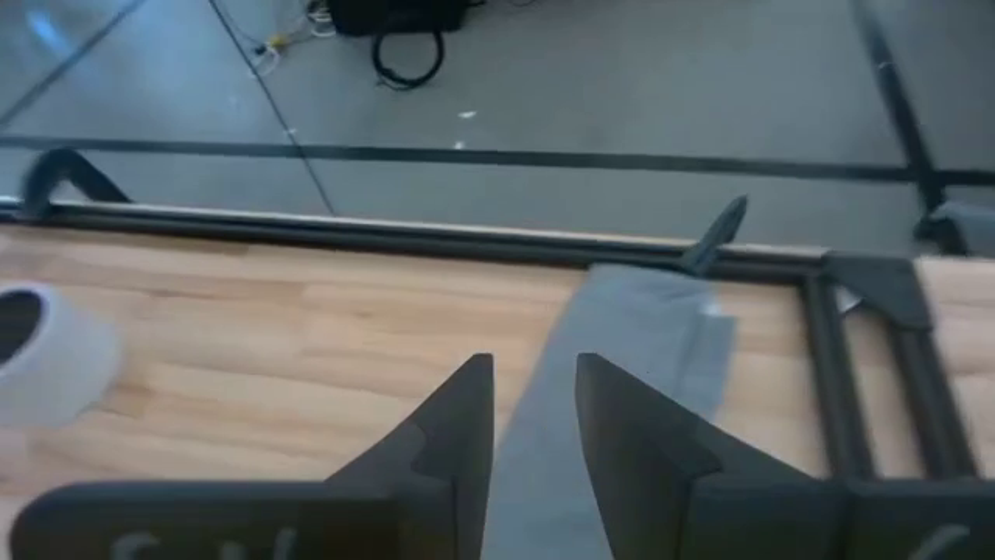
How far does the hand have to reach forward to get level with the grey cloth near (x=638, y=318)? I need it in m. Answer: ~0.26 metres
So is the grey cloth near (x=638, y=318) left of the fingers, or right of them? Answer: Right
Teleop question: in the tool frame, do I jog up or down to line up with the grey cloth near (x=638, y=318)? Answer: Down
